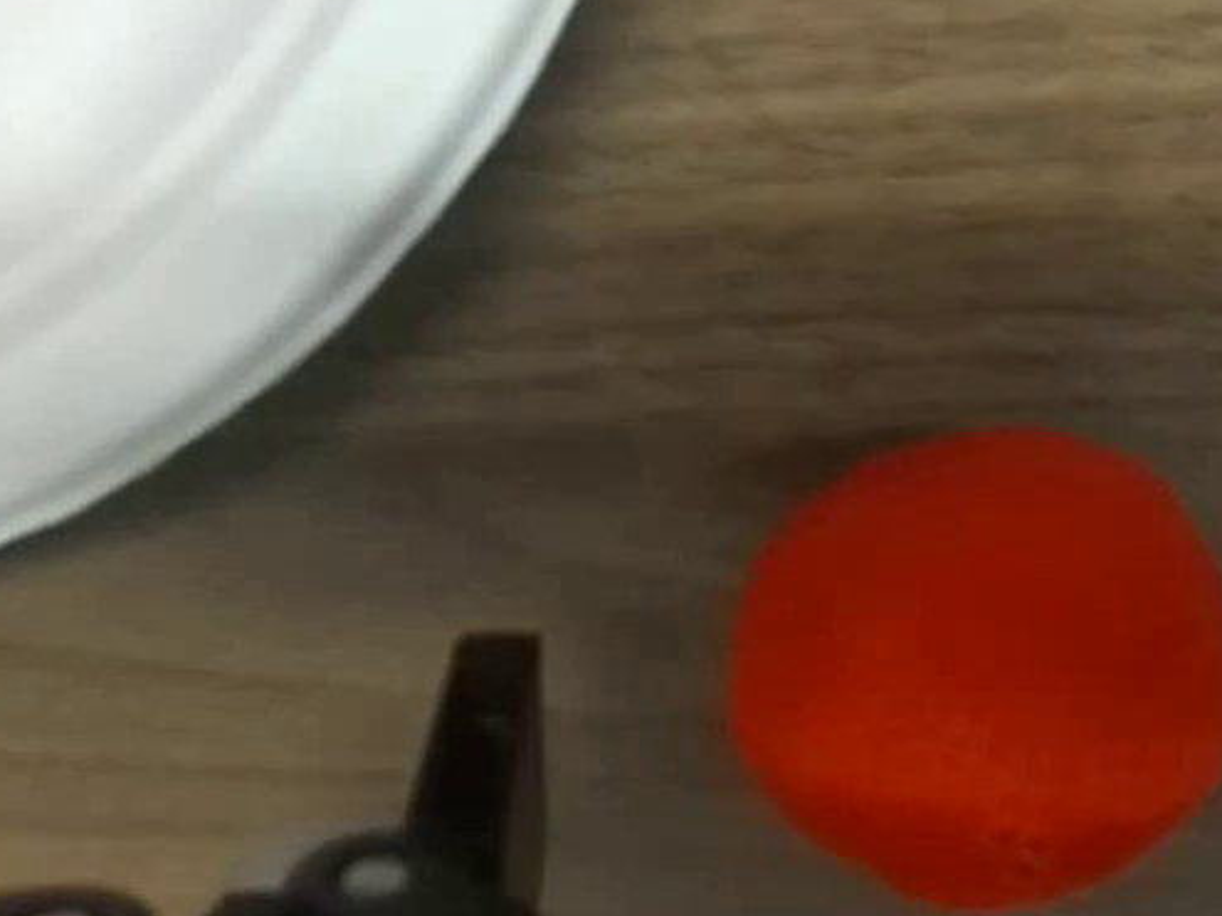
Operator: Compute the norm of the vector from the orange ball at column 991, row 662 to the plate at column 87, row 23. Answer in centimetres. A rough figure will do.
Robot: Around 10cm, point to point.
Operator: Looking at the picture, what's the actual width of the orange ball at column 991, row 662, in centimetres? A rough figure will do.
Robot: Maybe 4cm.
